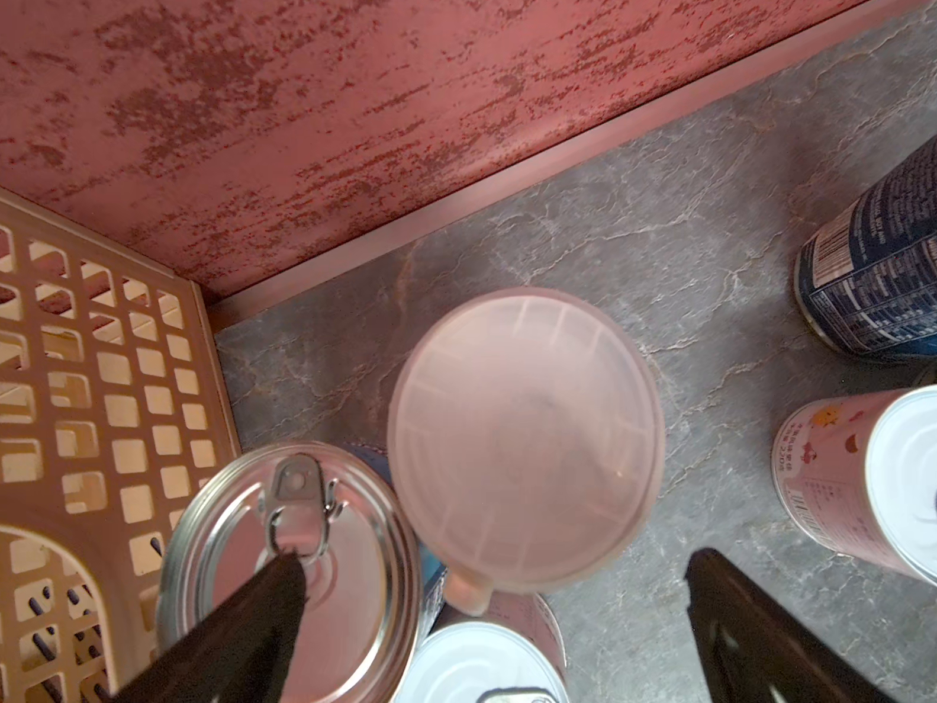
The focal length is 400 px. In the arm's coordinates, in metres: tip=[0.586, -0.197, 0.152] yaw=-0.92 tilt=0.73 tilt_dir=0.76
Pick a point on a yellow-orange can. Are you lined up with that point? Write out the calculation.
Yellow-orange can: pixel (525, 441)
Spot straight below the gripper: (495, 570)
Offset right in the image ≈ 0.008 m
Offset up in the image ≈ 0.028 m
Image right, in the arm's axes = (cos(yaw), sin(yaw)) = (cos(-0.92), sin(-0.92)) = (0.606, -0.796)
Image up, in the arm's axes = (-sin(yaw), cos(yaw)) = (0.796, 0.606)
Move = offset right * image right + offset up * image up = 0.008 * (0.606, -0.796) + 0.028 * (0.796, 0.606) = (0.027, 0.011) m
Goal = tip + move = (0.586, -0.197) + (0.027, 0.011) = (0.613, -0.186) m
Length of the move = sqrt(0.027^2 + 0.011^2) = 0.029 m
Lined up (within 0.02 m)? 0.029 >= 0.02, so no
